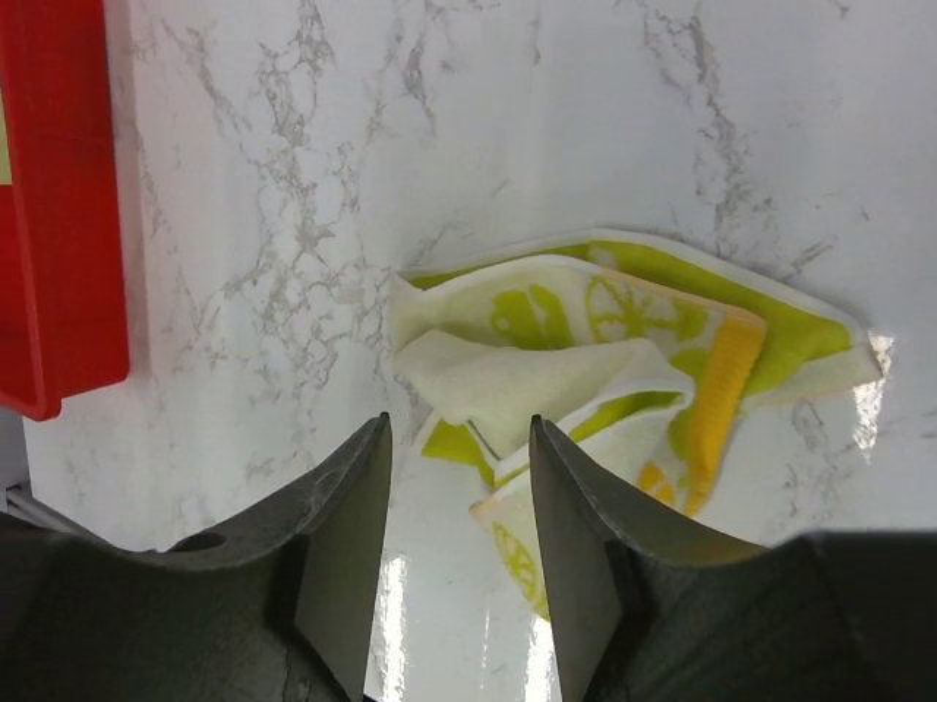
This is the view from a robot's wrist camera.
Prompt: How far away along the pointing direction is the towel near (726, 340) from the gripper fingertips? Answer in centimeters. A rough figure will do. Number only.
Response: 8

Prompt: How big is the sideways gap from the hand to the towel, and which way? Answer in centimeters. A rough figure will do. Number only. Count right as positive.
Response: 12

